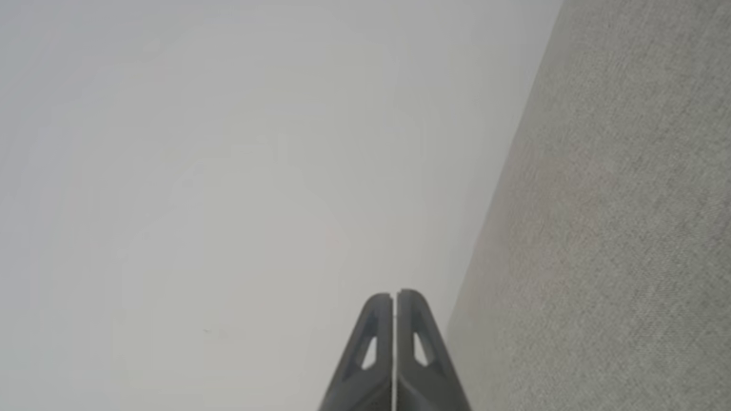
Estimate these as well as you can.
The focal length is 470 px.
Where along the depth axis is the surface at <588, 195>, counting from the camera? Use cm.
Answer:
24.9 cm
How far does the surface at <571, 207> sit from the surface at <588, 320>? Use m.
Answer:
0.067 m
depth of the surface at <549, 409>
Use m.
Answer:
0.253 m
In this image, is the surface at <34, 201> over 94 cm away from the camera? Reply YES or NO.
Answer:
NO
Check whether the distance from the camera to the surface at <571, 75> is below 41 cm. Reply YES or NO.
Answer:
YES
